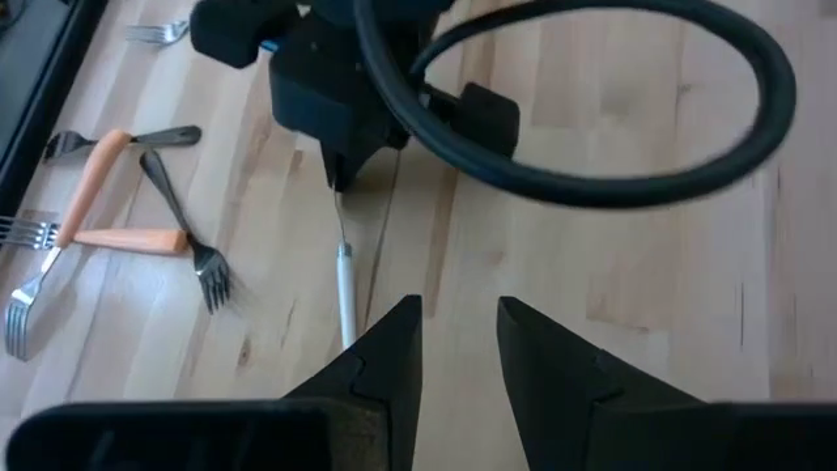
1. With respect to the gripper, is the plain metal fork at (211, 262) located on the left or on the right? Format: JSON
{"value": "left"}
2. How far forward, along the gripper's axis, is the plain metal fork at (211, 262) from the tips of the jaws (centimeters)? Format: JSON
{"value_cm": 19.0}
